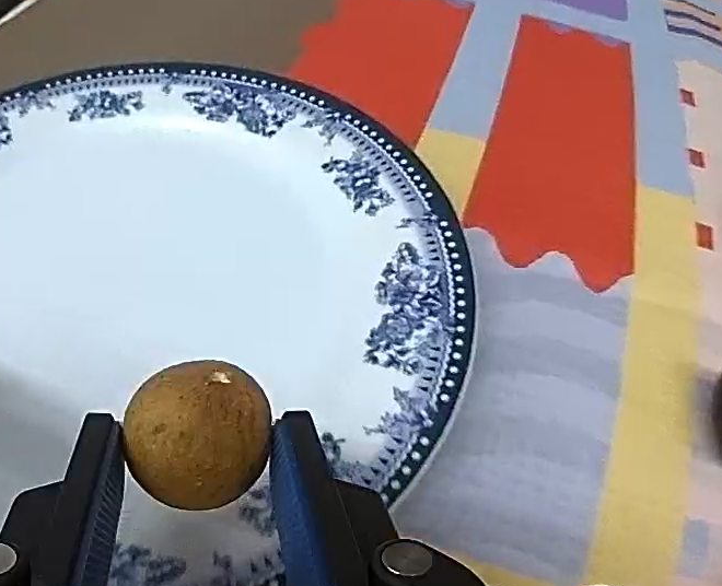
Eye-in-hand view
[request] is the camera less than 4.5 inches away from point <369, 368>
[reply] nope
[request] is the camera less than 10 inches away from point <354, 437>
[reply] yep
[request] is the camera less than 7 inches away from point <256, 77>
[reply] nope
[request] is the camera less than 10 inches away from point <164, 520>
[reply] yep
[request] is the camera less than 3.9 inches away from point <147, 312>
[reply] nope
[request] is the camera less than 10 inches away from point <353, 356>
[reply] yep
